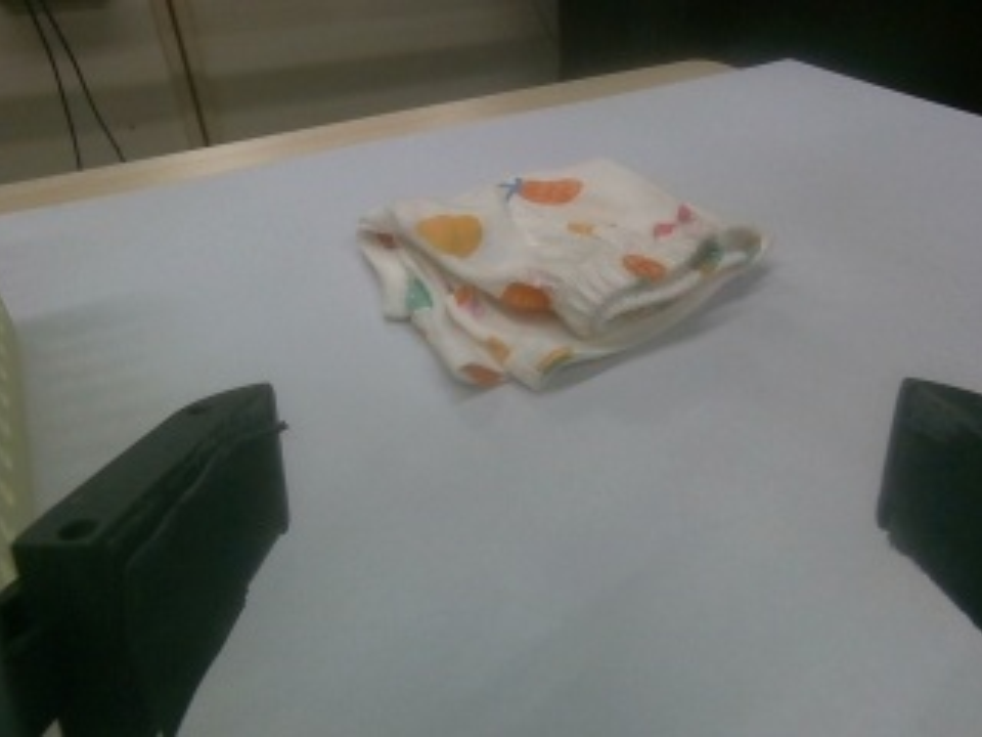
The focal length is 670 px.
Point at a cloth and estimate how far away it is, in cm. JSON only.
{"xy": [544, 268], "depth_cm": 26.0}
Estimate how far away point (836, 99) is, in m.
0.526
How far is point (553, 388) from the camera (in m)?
0.247
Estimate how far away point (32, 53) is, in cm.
108.8
